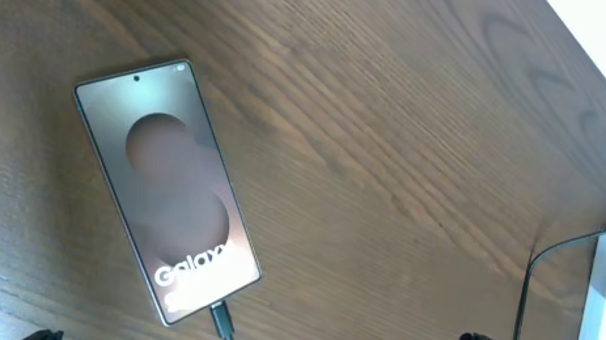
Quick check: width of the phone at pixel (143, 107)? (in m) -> 0.075
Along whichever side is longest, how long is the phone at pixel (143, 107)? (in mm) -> 160
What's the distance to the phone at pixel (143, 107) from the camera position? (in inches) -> 10.5
